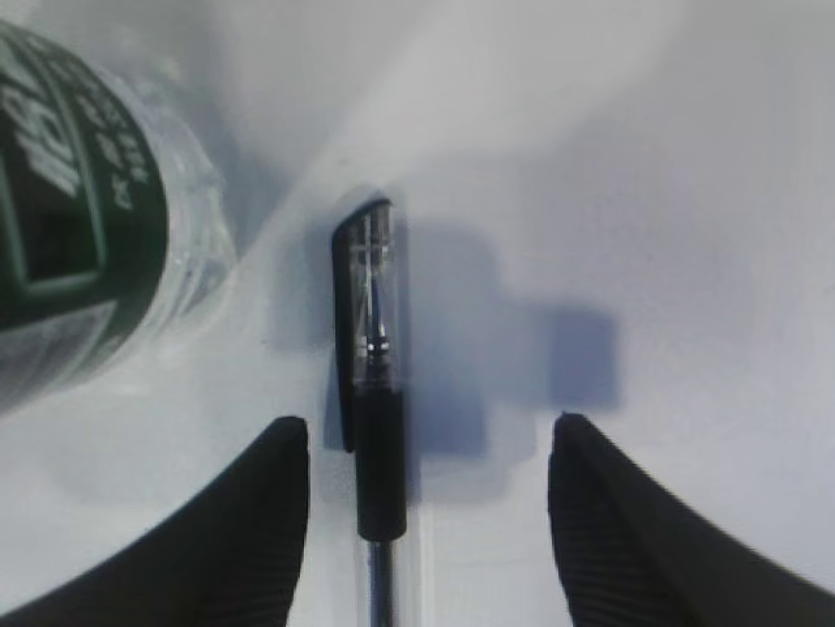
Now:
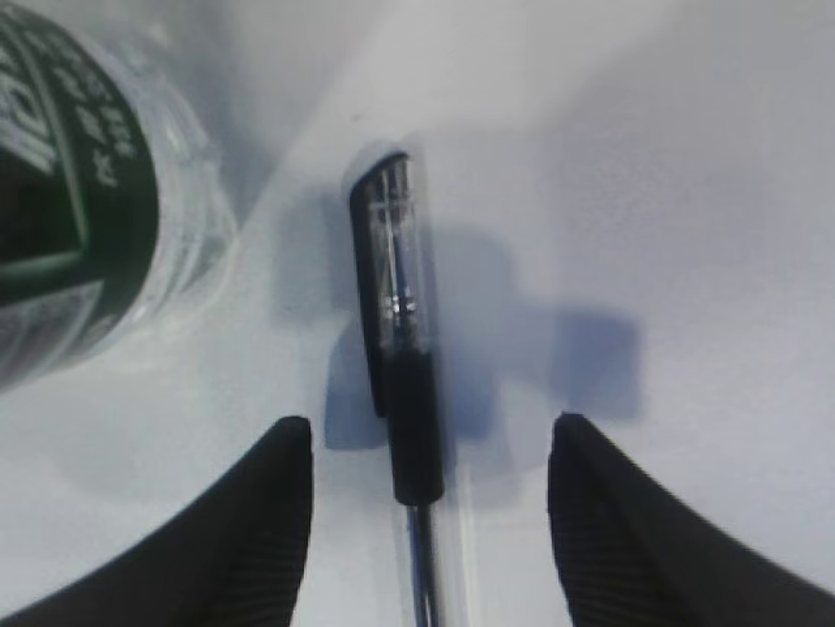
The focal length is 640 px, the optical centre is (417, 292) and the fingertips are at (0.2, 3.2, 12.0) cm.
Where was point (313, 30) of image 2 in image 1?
[311, 75]
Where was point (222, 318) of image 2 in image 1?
[217, 343]
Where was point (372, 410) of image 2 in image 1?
[341, 444]
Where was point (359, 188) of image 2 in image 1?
[343, 228]
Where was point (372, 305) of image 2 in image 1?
[348, 342]
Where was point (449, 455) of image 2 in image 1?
[413, 492]
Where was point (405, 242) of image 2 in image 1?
[383, 284]
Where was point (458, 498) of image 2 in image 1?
[420, 530]
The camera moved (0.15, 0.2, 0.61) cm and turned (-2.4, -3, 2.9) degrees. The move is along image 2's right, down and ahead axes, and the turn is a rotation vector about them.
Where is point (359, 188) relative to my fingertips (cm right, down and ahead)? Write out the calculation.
Match in image 1: (343, 228)
Lens distortion: small
Corrected for the turn = (343, 228) rotated by (2.4, 3, -2.9) degrees = (373, 204)
Parallax in y = 204 - 188 = 16 px
Pixels from centre = 204 - 292 = -88 px
Depth = (focal length × move down - pixels from centre × move ahead) / parallax = (640 × 0.2 - (-88) × 0.61) / 16 = (128 - (-53.68)) / 16 = 181.68 / 16 = 11.4 cm
Right of the camera = (x - centre x) × depth / focal length = (359 - 417) × 11.4 / 640 = -1.0 cm
Down from the camera = (y - centre y) × depth / focal length = (188 - 292) × 11.4 / 640 = -1.9 cm
Offset = (right, down, depth) - fingertips = (-1.0, -1.9, 11.4) - (0.2, 3.2, 12.0) = (-1.2, -5.1, -0.6) cm
Between the fingers? no
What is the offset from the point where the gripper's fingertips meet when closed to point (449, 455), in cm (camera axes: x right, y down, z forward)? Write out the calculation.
Match in image 1: (413, 492)
Lens distortion: small
Corrected for the turn = (413, 492) rotated by (2.4, 3, -2.9) degrees = (456, 462)
Parallax in x = 456 - 449 = 7 px, too small to triangulate
Estimated depth ≈ 13.0 cm
Right of the camera = (x - centre x) × depth / focal length = (449 - 417) × 13.0 / 640 = 0.7 cm
Down from the camera = (y - centre y) × depth / focal length = (455 - 292) × 13.0 / 640 = 3.3 cm
Offset = (right, down, depth) - fingertips = (0.7, 3.3, 13.0) - (0.2, 3.2, 12.0) = (0.5, 0.1, 1.0) cm
Between the fingers? maybe
